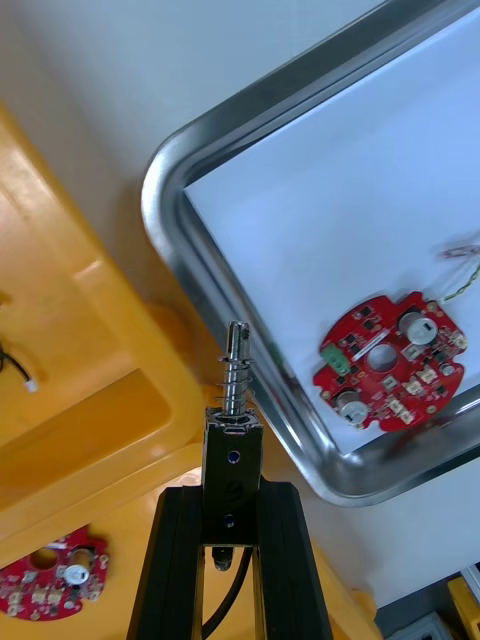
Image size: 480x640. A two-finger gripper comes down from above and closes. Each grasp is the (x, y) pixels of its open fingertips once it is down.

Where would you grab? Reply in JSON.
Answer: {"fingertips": [[49, 564], [106, 567]]}

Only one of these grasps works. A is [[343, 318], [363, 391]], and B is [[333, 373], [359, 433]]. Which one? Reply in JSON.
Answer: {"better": "B", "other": "finger_hits_object"}

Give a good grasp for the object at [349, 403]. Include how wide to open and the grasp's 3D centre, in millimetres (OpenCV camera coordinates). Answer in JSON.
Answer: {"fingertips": [[322, 419], [375, 387]], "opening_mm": 38, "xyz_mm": [74, 58, 245]}

